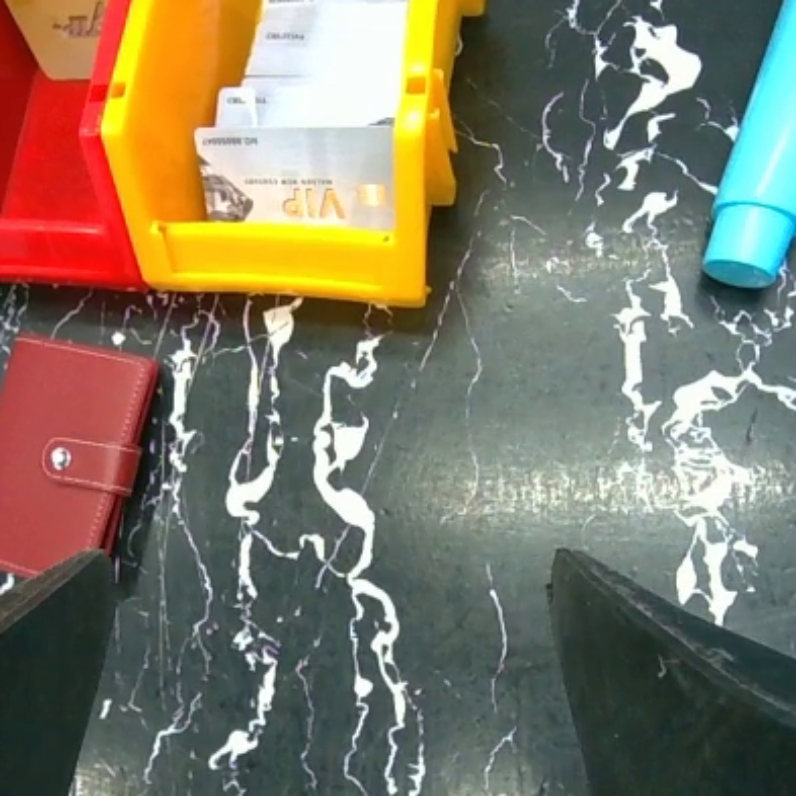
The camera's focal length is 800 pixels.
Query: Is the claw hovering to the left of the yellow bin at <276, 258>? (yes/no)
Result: no
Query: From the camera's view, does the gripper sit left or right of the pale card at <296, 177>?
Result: right
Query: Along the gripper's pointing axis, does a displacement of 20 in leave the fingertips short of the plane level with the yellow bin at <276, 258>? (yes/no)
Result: no
